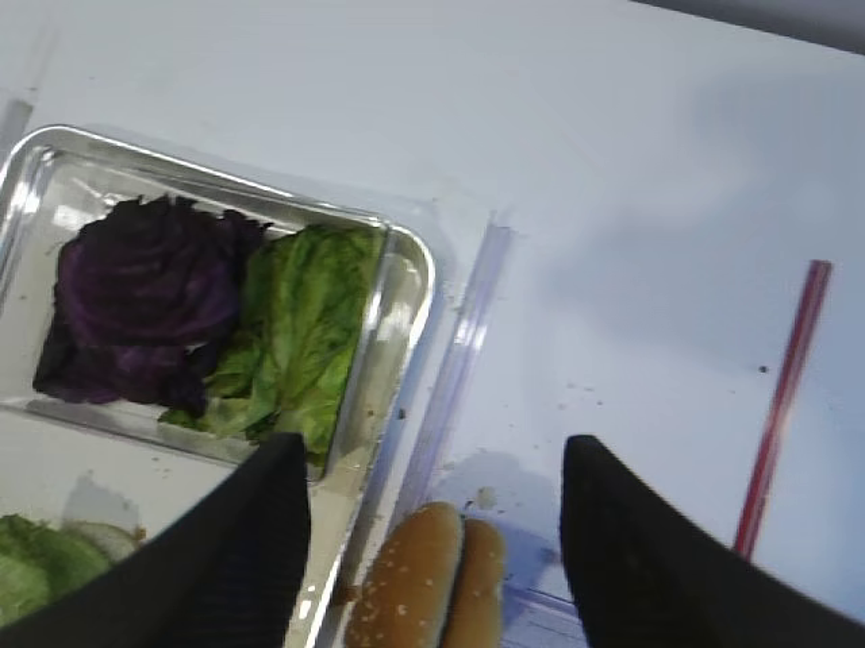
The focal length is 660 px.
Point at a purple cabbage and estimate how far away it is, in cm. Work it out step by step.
Pixel: (152, 273)
Opposite edges: (130, 400), (171, 200)
Span in pixels = √((171 - 130)² + (400 - 200)²) = 204 px
Actual span ≈ 10.8 cm
Depth = focal length × actual span / span in pixels = 660 × 10.8 / 204 = 34.9 cm
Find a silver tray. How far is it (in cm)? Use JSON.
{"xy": [64, 176], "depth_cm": 39.7}
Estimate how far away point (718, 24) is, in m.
0.38
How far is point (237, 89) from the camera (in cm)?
39.8
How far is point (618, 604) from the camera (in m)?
0.09
